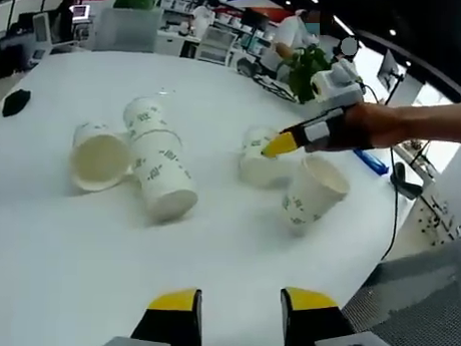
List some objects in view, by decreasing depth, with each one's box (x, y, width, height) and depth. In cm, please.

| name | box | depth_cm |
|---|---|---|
| computer monitor | [241, 8, 29, 22] | 292.7 |
| white office chair | [195, 26, 43, 39] | 243.6 |
| computer monitor | [377, 50, 25, 43] | 151.5 |
| blue pen | [353, 148, 36, 29] | 70.9 |
| green potted plant | [286, 44, 45, 60] | 67.7 |
| white paper cup | [239, 127, 52, 62] | 33.3 |
| white paper cup | [123, 98, 48, 46] | 25.9 |
| white paper cup | [282, 155, 68, 80] | 23.1 |
| white paper cup | [69, 122, 61, 70] | 19.7 |
| white paper cup | [133, 154, 65, 68] | 19.4 |

